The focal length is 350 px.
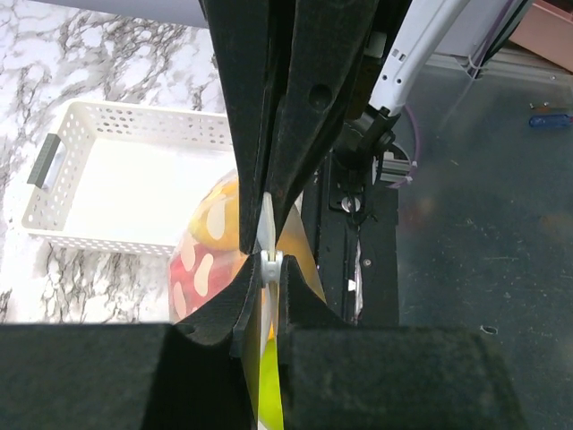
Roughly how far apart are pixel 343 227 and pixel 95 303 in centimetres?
36.9

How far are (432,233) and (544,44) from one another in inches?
20.90

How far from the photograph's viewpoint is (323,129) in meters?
0.131

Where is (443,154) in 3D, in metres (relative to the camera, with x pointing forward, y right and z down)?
(0.628, 0.277, -0.116)

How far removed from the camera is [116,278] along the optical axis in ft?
1.592

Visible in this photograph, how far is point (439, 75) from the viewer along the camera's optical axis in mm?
710

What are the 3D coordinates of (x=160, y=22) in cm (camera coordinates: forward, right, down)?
(69.8, -25.9, -39.5)

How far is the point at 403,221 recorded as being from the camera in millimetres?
565

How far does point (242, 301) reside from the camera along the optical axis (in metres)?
0.094

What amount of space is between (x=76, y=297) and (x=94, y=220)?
4.43 inches

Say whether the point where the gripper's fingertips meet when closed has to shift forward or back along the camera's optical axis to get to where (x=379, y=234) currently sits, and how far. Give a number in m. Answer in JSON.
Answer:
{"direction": "forward", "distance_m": 0.402}

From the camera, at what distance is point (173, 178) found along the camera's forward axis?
554 millimetres

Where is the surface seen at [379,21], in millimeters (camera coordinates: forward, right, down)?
(132, 34, -75)

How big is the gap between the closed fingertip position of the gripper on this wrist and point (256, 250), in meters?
0.013

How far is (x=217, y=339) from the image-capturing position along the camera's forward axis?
65mm

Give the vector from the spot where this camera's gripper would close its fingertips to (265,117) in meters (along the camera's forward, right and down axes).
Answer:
(-0.024, -0.002, -0.055)

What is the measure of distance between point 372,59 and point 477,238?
518mm

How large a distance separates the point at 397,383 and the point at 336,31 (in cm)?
9.5

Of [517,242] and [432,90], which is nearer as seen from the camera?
[517,242]

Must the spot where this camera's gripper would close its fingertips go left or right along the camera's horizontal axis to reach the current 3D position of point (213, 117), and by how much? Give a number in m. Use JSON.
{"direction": "left", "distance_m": 0.106}

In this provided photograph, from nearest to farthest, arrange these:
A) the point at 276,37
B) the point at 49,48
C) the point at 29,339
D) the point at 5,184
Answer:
the point at 29,339, the point at 276,37, the point at 5,184, the point at 49,48

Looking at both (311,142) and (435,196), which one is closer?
(311,142)

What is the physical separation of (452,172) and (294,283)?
588 millimetres

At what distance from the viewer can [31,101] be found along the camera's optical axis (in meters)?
0.591

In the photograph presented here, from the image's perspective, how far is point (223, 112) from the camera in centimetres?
62.0

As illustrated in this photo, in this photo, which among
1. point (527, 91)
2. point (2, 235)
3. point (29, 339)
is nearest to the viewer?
point (29, 339)

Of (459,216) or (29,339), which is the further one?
(459,216)
